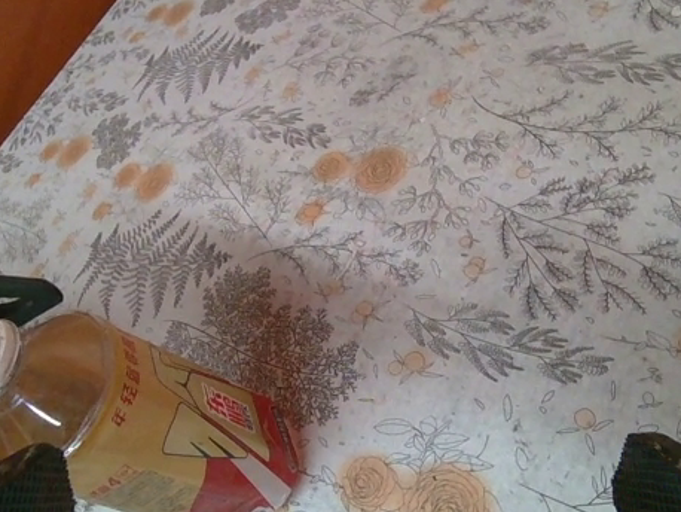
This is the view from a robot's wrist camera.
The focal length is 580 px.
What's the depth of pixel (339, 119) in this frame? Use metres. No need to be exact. 0.44 m
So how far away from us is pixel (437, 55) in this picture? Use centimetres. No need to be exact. 43 cm
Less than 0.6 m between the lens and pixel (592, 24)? yes
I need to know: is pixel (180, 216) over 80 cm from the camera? no
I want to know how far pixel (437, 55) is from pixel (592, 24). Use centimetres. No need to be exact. 10 cm
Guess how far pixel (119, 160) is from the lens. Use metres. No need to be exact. 0.54 m
